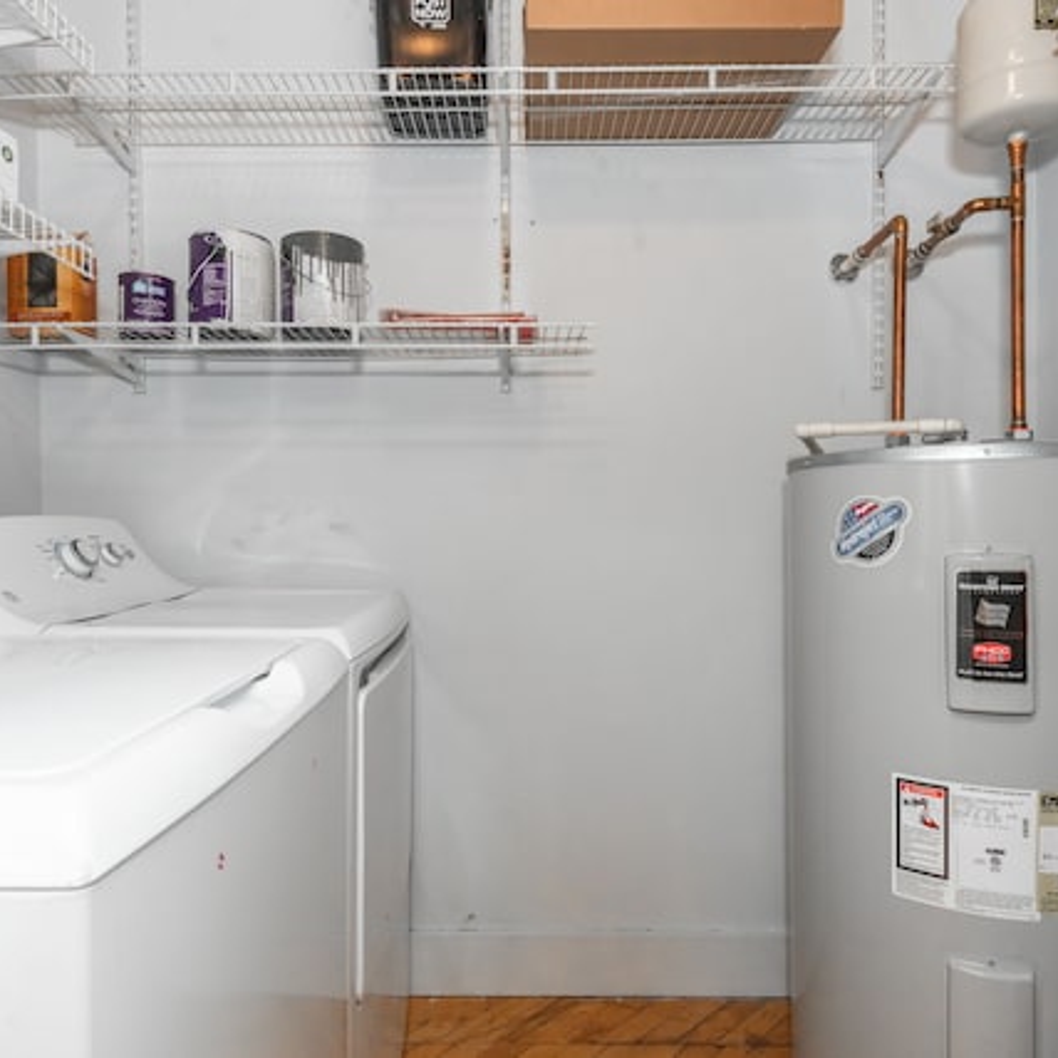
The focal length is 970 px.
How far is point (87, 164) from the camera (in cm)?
167.8
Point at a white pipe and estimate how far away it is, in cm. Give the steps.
Position in the image: (880, 429)
Opposite edges: (796, 432), (965, 427)
Size in the image = sqrt((965 - 796)^2 + (432 - 427)^2) = 169 px
Real size: about 23.2 cm
Distance from the camera = focal length * real size / size in the image = 970 * 23.2 / 169 = 133.2 cm
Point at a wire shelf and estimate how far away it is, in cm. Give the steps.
Position in the image: (484, 102)
Opposite edges: (16, 102), (945, 87)
Size in the image = sqrt((945 - 16)^2 + (102 - 87)^2) = 929 px
Real size: about 152.5 cm
Distance from the camera = focal length * real size / size in the image = 970 * 152.5 / 929 = 159.2 cm
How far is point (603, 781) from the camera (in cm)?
169.4
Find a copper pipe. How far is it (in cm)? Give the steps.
Position in the image: (1019, 276)
Opposite edges: (1017, 137), (1019, 437)
Size in the image = sqrt((1019 - 1017)^2 + (437 - 137)^2) = 300 px
Real size: about 44.4 cm
Distance from the camera = focal length * real size / size in the image = 970 * 44.4 / 300 = 143.6 cm
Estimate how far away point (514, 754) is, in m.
1.698
